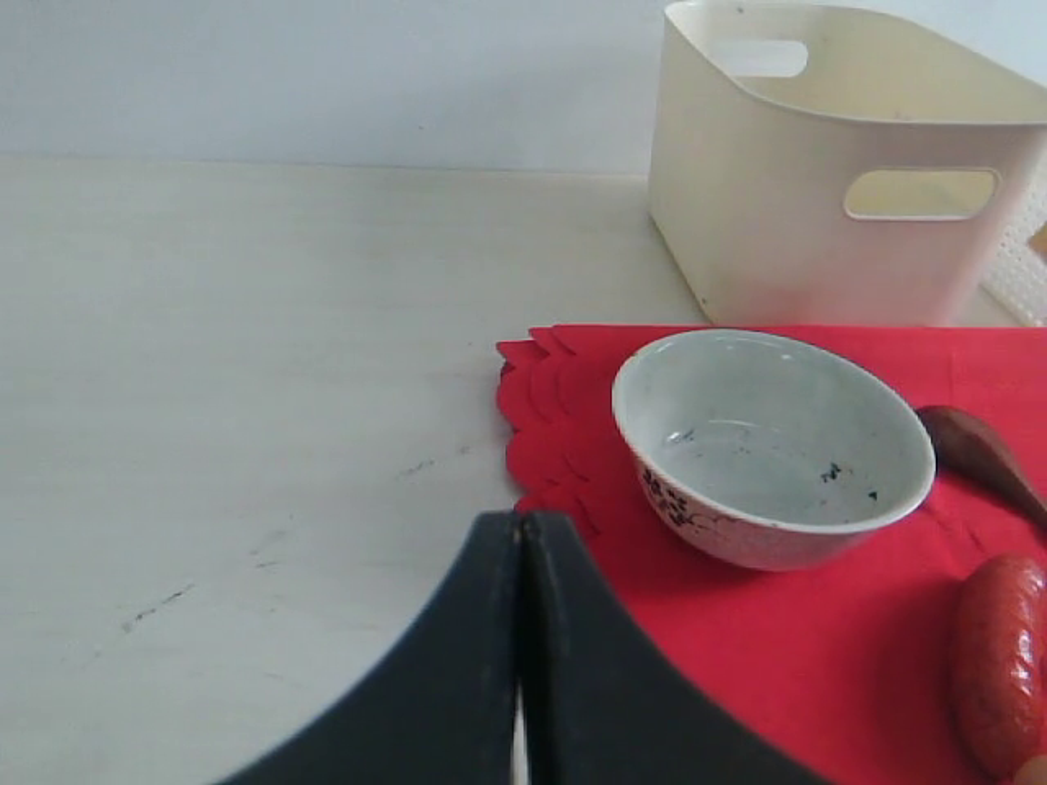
Wider than 80 millimeters? I mean the bowl at pixel (769, 444). Yes.
